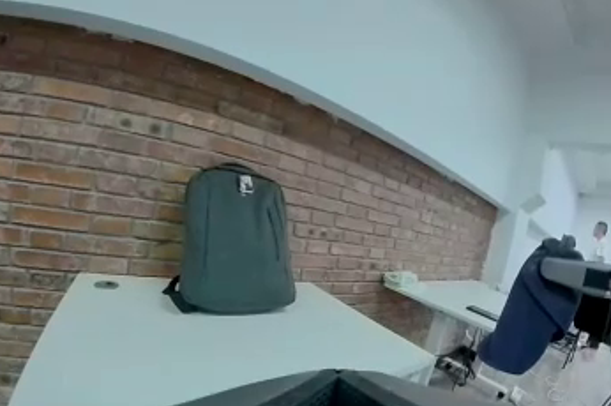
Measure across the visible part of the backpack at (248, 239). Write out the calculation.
Actual size: about 26.5 cm
Edge pixels: (182, 239), (286, 239)
Size in the image = 286 - 182 = 104 px
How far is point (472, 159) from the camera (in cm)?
143.3
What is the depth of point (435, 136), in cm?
117.9
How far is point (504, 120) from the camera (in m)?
1.660
